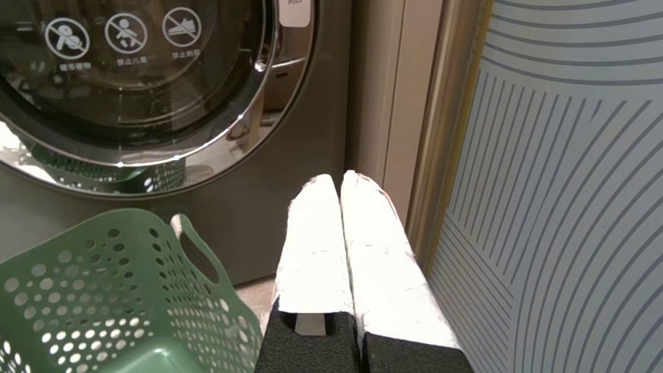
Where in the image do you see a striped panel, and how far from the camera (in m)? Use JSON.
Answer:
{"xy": [594, 198], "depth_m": 0.331}

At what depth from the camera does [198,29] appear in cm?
64.1

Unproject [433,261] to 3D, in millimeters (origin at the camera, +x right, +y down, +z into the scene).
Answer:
(120, 90, 571)

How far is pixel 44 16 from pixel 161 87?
0.541ft

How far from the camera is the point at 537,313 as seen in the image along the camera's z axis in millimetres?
410

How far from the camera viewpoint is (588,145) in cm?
32.5

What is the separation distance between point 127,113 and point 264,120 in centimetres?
20.3

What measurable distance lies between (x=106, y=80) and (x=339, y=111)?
0.368 m

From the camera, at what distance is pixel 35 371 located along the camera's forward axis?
655mm

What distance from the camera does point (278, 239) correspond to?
932 mm

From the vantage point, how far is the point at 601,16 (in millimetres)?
295

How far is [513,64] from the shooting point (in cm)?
37.4

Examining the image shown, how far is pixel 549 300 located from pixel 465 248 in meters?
0.108

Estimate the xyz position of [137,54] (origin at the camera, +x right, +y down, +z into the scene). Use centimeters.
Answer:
(-26.5, -17.9, 62.7)

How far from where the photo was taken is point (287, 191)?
2.831 feet

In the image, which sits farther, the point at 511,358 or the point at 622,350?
the point at 511,358

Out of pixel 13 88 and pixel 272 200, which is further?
pixel 272 200

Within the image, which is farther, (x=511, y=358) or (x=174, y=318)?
(x=174, y=318)
